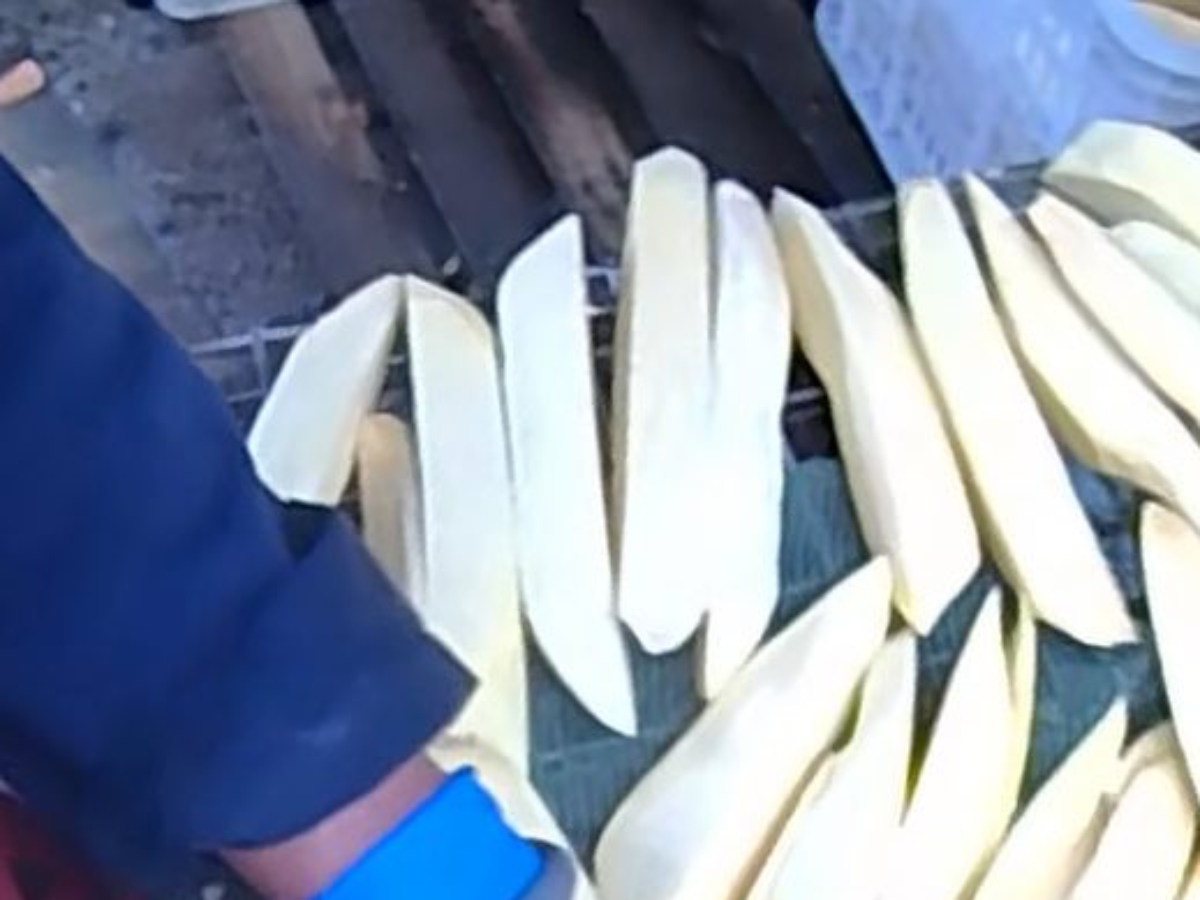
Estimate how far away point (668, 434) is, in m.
0.575
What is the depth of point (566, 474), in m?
0.561
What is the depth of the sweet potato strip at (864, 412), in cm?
59.5
